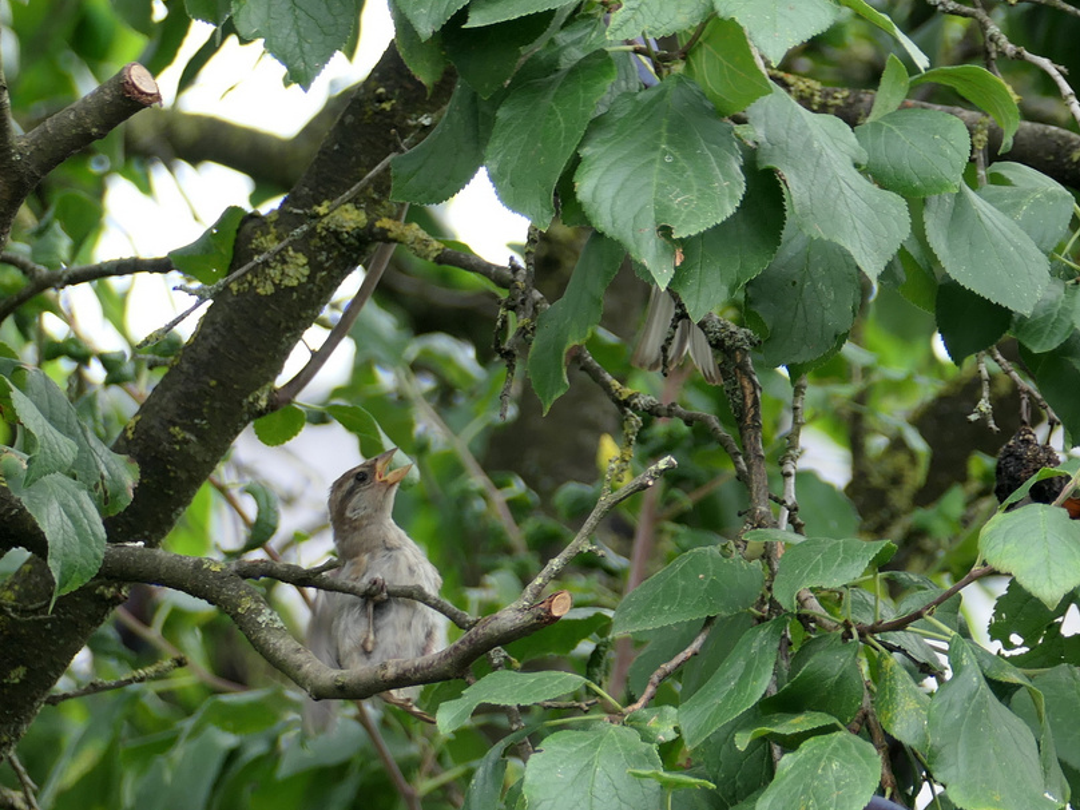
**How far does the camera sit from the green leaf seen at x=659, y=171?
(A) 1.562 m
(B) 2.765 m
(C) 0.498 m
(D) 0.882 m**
(D)

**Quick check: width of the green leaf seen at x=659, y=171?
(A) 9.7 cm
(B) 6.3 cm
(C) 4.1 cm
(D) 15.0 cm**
(B)

